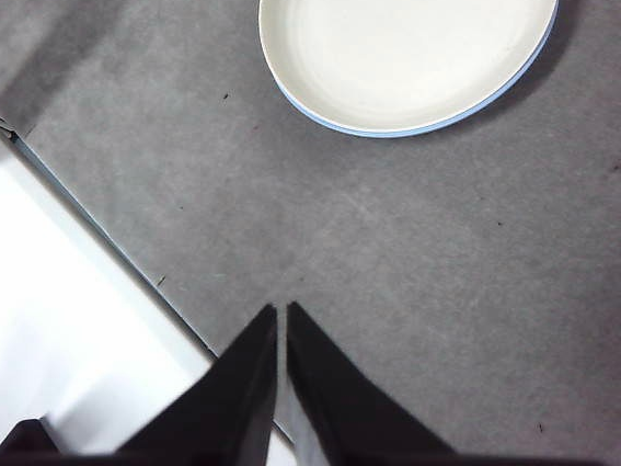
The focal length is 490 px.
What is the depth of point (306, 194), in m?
0.356
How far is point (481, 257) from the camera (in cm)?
30.2
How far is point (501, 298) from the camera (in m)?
0.292
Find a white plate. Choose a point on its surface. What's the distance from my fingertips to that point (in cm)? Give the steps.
Where the fingertips would meet: at (283, 320), depth ≈ 12.3 cm
White plate: at (393, 37), depth ≈ 35.9 cm
Forward = object depth - fingertip depth = 35.9 - 12.3 = 23.6 cm
Right of the fingertips ≈ 8.2 cm
Down from the fingertips ≈ -14.8 cm
Straight-line distance = sqrt(forward^2 + right^2 + down^2) = sqrt(23.6^2 + 8.2^2 + (-14.8)^2) = 29.0 cm
